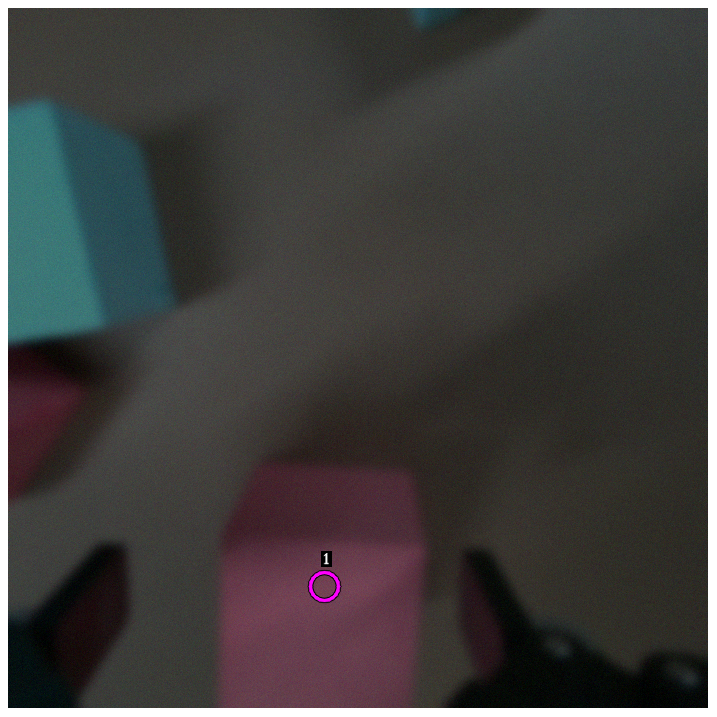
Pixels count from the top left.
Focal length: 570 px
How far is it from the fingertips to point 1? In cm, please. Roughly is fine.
1 centimeter
